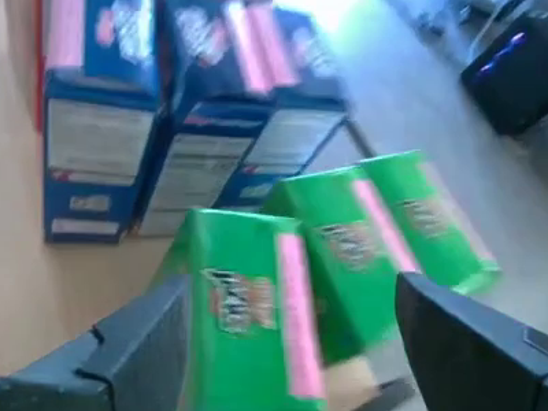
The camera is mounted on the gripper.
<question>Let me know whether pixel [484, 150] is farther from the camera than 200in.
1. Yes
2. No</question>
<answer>2</answer>
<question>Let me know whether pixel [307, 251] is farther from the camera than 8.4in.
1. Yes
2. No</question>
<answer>2</answer>
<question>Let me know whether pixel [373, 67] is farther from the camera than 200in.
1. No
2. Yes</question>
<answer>1</answer>
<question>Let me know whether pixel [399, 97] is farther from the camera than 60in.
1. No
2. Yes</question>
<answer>2</answer>
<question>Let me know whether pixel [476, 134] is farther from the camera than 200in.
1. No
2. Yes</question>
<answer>1</answer>
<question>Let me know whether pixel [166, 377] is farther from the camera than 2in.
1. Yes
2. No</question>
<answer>1</answer>
